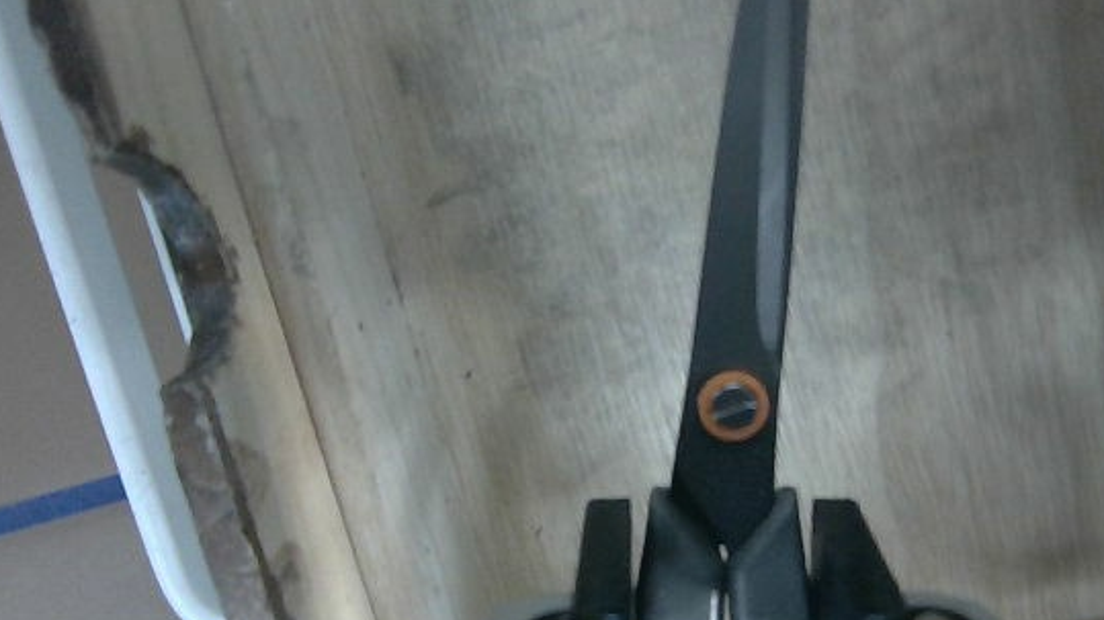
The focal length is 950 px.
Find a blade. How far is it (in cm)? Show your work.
Location: (719, 477)
Edges: (714, 181), (793, 190)
Span in pixels = sqrt((793 - 714)**2 + (190 - 181)**2) = 80 px
True span ~ 1.1 cm
Depth = focal length * true span / span in pixels = 950 * 1.1 / 80 = 13.1 cm
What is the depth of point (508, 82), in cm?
22.0
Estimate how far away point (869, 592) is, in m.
0.115
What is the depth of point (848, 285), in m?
0.216
